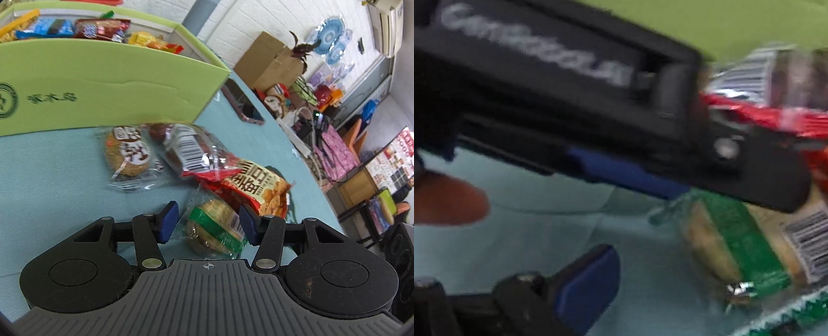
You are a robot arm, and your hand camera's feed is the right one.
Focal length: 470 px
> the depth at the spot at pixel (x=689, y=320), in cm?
Looks like 15.4 cm.
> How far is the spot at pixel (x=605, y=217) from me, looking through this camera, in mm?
It's 204 mm away.
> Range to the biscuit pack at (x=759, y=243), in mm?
Its depth is about 139 mm.
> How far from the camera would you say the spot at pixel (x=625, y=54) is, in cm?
That's 8.2 cm.
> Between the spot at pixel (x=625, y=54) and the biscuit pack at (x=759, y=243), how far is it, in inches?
Somewhere around 3.2 in.
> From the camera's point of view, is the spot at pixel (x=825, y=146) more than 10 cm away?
yes
